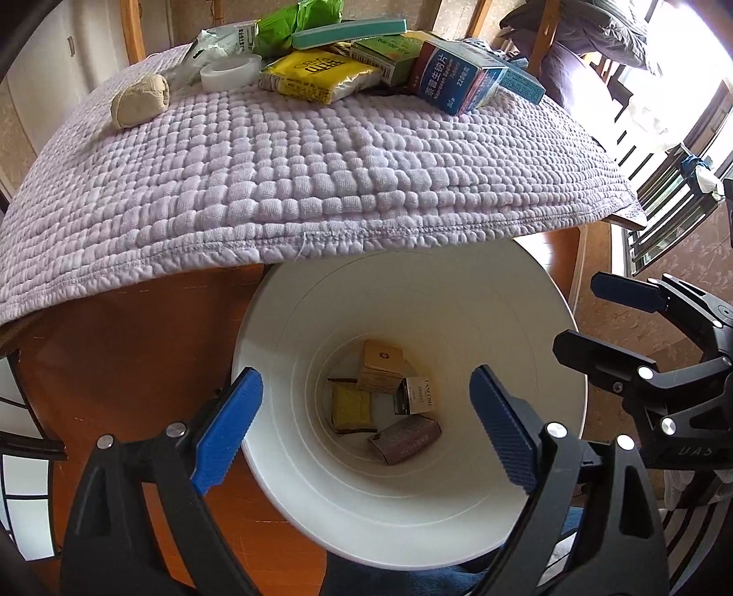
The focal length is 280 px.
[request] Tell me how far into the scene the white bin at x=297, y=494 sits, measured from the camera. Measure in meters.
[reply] 0.143
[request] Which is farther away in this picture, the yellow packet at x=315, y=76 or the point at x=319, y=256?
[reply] yellow packet at x=315, y=76
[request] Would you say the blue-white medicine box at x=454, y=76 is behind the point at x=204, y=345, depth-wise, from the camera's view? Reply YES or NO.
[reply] NO
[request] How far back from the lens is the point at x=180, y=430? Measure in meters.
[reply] 0.065
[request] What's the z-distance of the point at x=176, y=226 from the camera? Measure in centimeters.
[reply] 9.2
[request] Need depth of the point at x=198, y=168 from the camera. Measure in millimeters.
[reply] 107
